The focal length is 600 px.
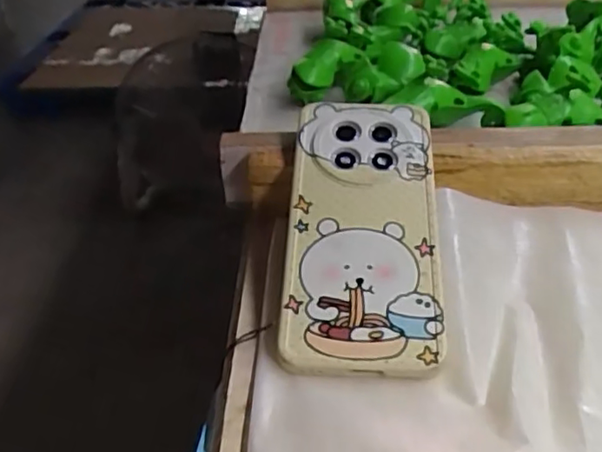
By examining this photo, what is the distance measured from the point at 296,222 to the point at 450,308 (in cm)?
8.9

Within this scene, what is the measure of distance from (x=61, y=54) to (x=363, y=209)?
2.344 m

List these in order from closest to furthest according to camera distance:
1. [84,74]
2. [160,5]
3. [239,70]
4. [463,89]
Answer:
[463,89] → [239,70] → [84,74] → [160,5]

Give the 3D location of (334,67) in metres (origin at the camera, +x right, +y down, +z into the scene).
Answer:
(0.028, -0.129, 0.486)

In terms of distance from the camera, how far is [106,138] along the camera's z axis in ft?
6.972

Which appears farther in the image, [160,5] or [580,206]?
[160,5]

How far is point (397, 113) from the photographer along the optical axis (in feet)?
1.145

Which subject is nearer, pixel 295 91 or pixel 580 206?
pixel 580 206

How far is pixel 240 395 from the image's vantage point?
0.267 m

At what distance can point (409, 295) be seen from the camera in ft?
0.913

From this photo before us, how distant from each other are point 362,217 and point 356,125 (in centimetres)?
6.6

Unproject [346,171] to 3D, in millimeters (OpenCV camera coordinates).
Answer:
(25, -30, 325)

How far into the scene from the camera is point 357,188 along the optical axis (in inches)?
12.53

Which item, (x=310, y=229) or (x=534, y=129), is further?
(x=534, y=129)

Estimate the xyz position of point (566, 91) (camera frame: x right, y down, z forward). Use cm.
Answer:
(18.0, -9.1, 39.4)

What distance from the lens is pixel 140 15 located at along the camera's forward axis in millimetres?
2553

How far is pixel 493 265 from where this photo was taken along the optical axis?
1.029ft

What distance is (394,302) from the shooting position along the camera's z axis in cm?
27.7

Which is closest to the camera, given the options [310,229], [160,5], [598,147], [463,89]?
[310,229]

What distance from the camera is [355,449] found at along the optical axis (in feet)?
0.734

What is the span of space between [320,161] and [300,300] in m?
0.086

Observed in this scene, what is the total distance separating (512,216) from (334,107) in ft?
0.405

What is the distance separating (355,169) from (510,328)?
0.115m
